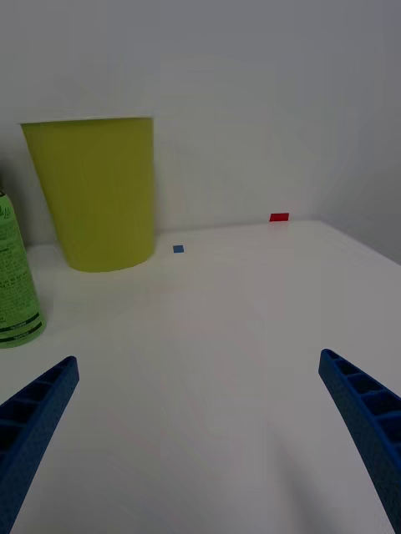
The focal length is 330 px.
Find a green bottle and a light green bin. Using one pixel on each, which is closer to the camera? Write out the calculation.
Green bottle: pixel (15, 275), depth ≈ 33.6 cm
Light green bin: pixel (95, 193), depth ≈ 47.1 cm
Compare the depths: 33.6 < 47.1
Closer: green bottle
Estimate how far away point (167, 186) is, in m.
0.658
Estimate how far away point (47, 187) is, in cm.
48.8
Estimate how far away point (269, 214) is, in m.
0.719
